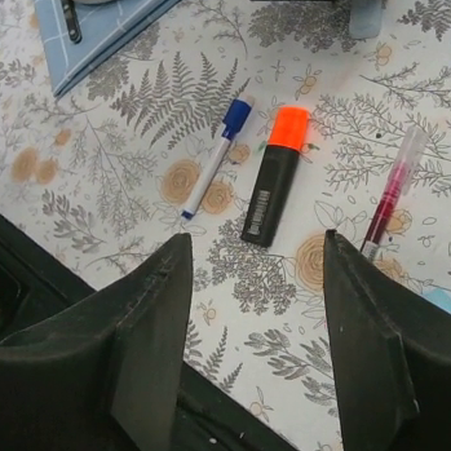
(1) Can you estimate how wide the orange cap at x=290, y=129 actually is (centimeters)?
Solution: About 2.3 cm, judging by the image.
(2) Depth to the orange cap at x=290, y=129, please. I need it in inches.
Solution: 14.7 in.
